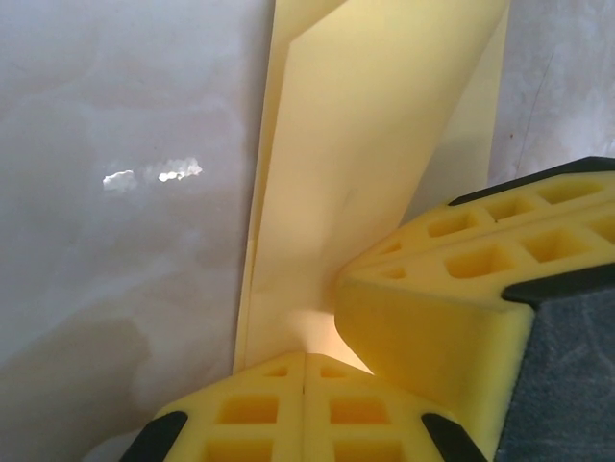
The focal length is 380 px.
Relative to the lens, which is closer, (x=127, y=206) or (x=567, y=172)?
(x=127, y=206)

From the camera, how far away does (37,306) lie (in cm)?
6.0

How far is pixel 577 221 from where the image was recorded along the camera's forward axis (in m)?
0.07

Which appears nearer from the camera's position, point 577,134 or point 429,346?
point 429,346

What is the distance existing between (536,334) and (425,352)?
2.0 centimetres

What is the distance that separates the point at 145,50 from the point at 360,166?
0.05 metres

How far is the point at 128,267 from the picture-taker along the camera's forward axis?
2.65 inches

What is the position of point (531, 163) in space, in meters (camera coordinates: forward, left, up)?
(0.158, -0.097, 0.030)

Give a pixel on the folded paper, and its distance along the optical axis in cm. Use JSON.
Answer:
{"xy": [356, 144], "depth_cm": 8.7}

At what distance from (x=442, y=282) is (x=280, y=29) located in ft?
0.19

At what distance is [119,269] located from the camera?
2.61 inches

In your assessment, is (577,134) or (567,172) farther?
(577,134)

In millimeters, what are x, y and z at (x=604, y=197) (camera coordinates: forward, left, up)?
(71, -57, 7)

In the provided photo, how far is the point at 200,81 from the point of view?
70 mm

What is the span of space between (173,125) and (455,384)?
65 mm

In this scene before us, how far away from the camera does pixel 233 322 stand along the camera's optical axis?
8.2 cm

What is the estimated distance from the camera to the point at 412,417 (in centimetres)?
6.2

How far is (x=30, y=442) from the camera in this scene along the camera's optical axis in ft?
0.20
